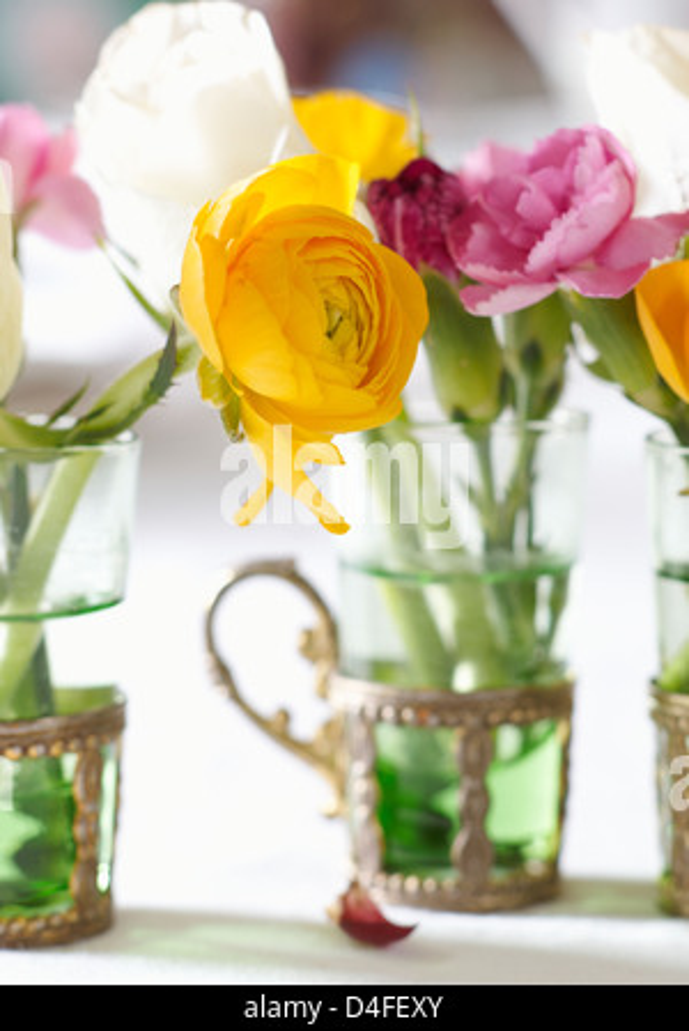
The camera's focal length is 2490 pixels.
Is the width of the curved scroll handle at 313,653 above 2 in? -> no
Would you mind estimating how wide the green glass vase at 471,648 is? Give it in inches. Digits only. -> 1.8
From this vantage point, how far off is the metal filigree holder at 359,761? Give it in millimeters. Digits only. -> 515
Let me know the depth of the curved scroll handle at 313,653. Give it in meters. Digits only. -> 0.536
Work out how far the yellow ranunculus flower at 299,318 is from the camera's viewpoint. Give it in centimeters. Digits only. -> 41.6
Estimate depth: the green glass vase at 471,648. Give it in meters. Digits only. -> 0.503
